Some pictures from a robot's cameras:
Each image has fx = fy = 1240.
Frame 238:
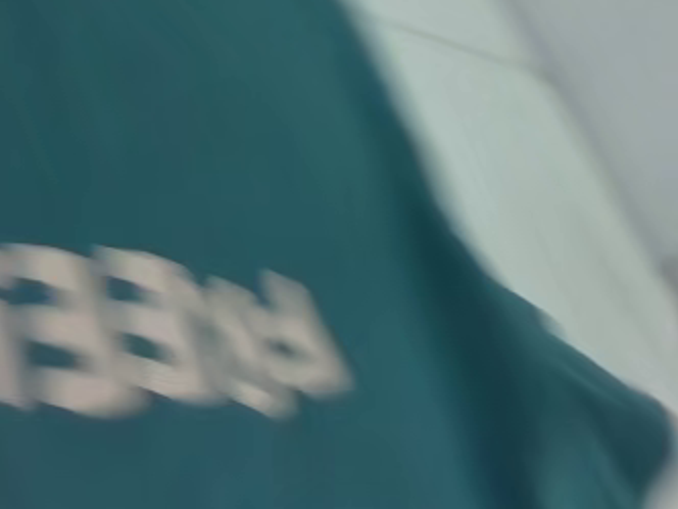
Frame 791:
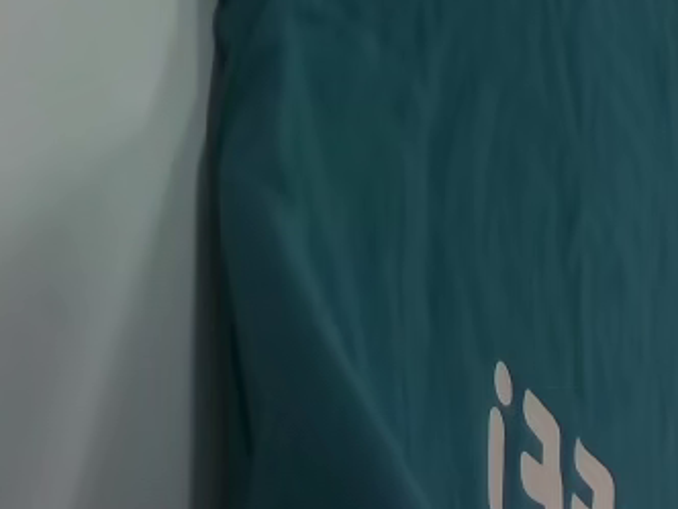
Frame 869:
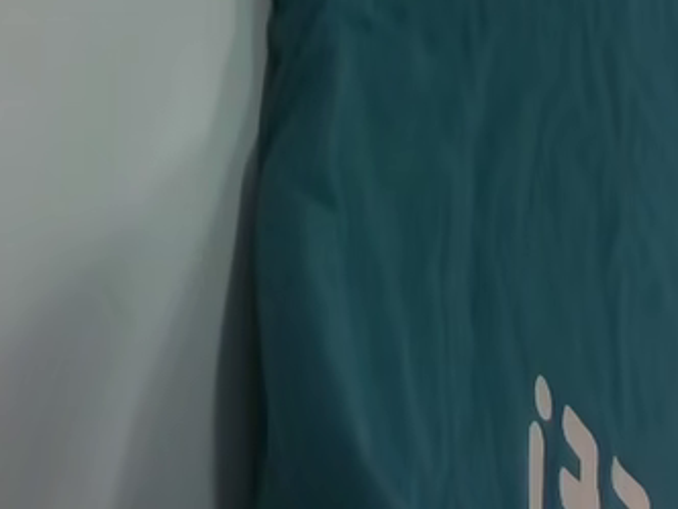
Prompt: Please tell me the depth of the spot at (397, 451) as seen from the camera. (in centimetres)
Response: 28.3 centimetres

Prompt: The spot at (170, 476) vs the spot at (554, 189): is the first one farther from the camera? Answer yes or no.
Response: No

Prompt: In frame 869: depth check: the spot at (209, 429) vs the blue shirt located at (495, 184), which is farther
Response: The blue shirt located at (495, 184)

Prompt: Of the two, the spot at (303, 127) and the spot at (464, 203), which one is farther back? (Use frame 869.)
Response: The spot at (464, 203)

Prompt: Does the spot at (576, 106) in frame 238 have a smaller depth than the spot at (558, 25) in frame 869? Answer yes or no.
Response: No

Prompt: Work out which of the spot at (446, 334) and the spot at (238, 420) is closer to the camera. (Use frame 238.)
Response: The spot at (238, 420)

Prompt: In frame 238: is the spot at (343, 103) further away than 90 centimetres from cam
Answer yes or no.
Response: No

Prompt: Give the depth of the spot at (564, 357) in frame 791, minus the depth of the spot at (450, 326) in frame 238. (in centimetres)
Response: -12.6 centimetres

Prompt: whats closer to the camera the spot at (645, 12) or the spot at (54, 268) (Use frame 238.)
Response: The spot at (54, 268)

